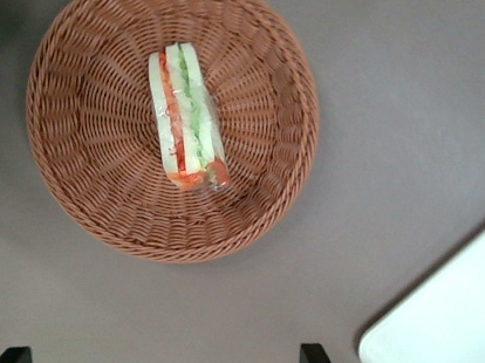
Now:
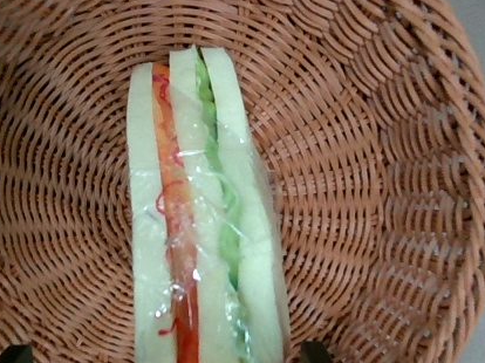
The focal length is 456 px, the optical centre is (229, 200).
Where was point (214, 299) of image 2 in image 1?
[189, 142]
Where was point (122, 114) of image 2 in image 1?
[145, 77]
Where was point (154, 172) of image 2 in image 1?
[163, 100]
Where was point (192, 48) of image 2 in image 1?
[176, 44]
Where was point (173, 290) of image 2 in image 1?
[174, 141]
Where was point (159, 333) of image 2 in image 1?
[170, 154]
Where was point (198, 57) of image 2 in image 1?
[179, 49]
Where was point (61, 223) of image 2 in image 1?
[119, 135]
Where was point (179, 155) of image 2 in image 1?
[173, 92]
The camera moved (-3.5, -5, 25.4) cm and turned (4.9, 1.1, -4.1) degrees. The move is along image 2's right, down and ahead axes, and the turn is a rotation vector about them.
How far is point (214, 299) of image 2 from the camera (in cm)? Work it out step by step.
Same point in image 1: (189, 142)
Lens distortion: small
Without the rotation = (189, 142) rotated by (-4.9, -1.1, 4.1) degrees = (183, 178)
Shift in y = 178 - 299 = -121 px
Pixels from centre = 178 - 200 = -22 px
Depth = (focal length × move down - pixels from centre × move ahead) / shift = (456 × (-5) - (-22) × 25.4) / (-121) = (-2280 - (-558.8)) / (-121) = -1721.2 / (-121) = 14.2 cm
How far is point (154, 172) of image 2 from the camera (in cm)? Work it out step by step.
Same point in image 1: (163, 100)
Lens distortion: small
Without the rotation = (163, 100) rotated by (-4.9, -1.1, 4.1) degrees = (161, 135)
Shift in y = 135 - 172 = -37 px
Pixels from centre = 135 - 200 = -65 px
Depth = (focal length × move down - pixels from centre × move ahead) / shift = (456 × (-5) - (-65) × 25.4) / (-37) = (-2280 - (-1651)) / (-37) = -629 / (-37) = 17.0 cm
